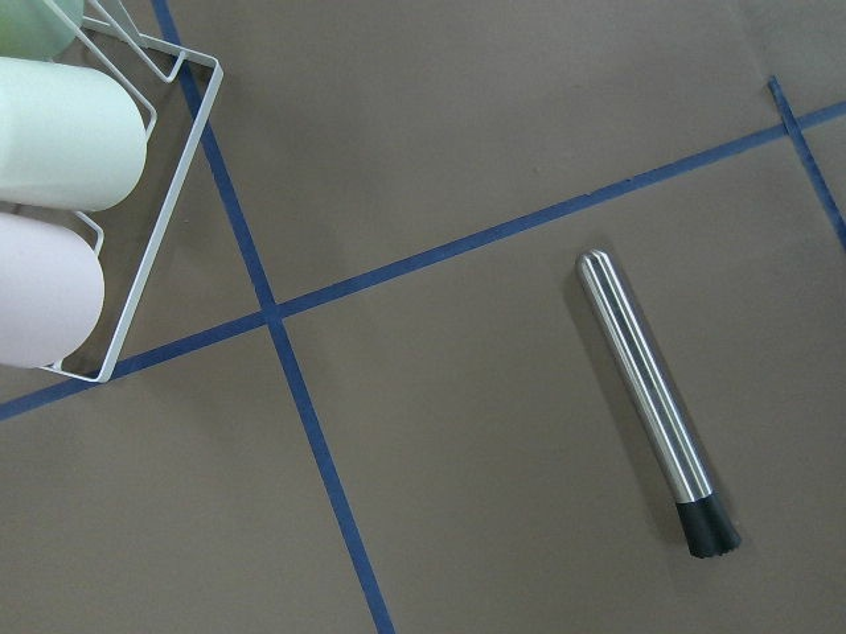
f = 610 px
Looking through the camera, the cup rack at (161, 227) is about 406mm away.
Looking through the camera, the steel muddler at (656, 403) is about 406mm away.
Taking its longest dimension, the steel muddler at (656, 403) measures about 214mm.
